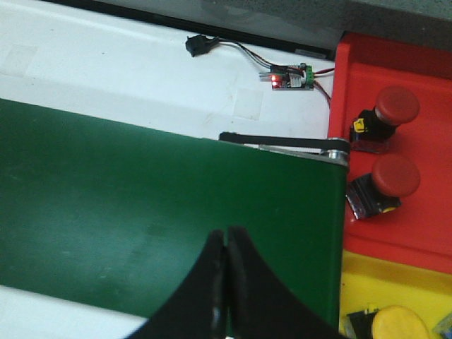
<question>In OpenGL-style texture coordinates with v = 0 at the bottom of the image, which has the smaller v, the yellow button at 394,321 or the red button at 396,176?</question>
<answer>the yellow button</answer>
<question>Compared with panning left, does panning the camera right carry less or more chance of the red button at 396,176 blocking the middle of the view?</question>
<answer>more</answer>
